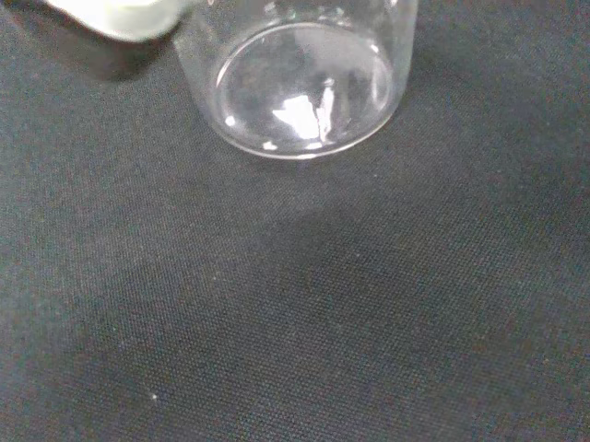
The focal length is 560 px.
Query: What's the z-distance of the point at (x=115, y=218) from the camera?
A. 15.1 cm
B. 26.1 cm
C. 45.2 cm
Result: A. 15.1 cm
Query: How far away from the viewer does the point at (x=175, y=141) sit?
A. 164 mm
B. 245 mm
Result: A. 164 mm
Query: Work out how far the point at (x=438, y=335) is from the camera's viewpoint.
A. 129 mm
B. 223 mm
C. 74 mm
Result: A. 129 mm
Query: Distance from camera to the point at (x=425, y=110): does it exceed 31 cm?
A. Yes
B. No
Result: B. No
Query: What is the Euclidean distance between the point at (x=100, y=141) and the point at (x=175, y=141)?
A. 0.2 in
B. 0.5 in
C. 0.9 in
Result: C. 0.9 in
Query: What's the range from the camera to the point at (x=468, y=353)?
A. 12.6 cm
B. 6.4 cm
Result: A. 12.6 cm
